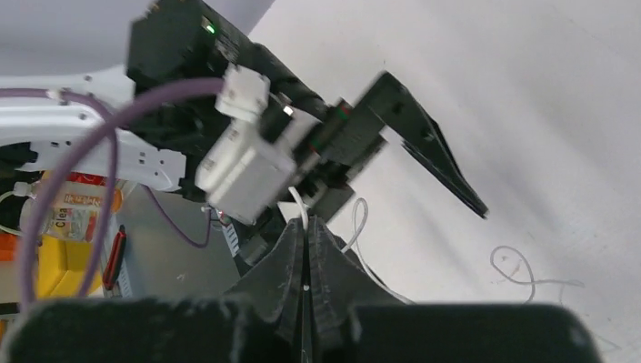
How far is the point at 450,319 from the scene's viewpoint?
0.032 metres

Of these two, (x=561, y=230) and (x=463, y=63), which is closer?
(x=561, y=230)

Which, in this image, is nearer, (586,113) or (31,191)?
(586,113)

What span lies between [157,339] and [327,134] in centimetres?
20.7

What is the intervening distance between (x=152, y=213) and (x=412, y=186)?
0.627 metres

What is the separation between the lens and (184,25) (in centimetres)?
23.2

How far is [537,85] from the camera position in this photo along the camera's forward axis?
433 millimetres

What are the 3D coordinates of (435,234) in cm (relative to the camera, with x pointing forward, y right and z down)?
(47.6, 13.9, 6.3)

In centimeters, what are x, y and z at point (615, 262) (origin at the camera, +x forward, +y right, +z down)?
(37.0, 27.4, 7.5)

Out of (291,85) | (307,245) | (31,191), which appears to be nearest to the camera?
(307,245)

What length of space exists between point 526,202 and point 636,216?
0.300ft

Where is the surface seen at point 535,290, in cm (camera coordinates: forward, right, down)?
(40.4, 21.9, 11.1)

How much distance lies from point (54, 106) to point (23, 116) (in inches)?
1.14

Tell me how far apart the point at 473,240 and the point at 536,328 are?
1.473ft

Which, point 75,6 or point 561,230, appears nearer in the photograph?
point 561,230

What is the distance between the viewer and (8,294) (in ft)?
7.745

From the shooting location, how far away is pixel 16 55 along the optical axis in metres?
0.691

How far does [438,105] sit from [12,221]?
1011 mm

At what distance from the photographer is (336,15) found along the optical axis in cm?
63.1

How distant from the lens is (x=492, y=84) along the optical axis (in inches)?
18.26

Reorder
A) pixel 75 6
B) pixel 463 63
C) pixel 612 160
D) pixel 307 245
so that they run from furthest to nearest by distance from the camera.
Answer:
pixel 75 6 → pixel 463 63 → pixel 612 160 → pixel 307 245

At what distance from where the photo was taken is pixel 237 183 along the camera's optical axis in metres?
0.197

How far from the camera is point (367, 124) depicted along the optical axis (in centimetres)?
23.7
